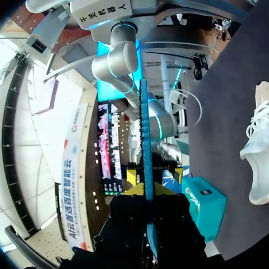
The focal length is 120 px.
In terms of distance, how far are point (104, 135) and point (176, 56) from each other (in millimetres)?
5279

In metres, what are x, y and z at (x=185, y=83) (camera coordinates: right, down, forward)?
(1.532, -1.602, 3.163)

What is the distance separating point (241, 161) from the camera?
289 mm

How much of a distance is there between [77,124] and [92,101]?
1.340 metres

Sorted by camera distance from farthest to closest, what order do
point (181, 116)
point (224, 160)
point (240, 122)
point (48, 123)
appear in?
point (48, 123) > point (181, 116) > point (224, 160) > point (240, 122)

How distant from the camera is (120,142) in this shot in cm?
674.4

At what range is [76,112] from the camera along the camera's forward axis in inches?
212.01

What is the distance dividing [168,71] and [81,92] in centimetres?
429.1

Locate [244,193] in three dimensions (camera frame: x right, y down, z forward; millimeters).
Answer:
(378, 211, 241)

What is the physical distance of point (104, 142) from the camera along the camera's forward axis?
6.468 m

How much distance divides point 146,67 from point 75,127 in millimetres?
4170

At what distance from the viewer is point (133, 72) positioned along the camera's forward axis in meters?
0.430

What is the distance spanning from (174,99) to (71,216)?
6645 millimetres

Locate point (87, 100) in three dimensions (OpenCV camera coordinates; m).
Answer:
(-2.426, -1.725, 5.498)

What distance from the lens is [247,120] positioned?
0.254m

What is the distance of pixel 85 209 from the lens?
4.508 metres

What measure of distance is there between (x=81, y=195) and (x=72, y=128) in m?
3.239

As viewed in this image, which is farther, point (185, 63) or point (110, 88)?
point (185, 63)

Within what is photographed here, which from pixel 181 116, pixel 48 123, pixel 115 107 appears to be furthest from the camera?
pixel 115 107

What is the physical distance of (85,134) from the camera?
206.73 inches

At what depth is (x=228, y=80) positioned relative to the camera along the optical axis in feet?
1.064

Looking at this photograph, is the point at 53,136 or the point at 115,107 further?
the point at 115,107
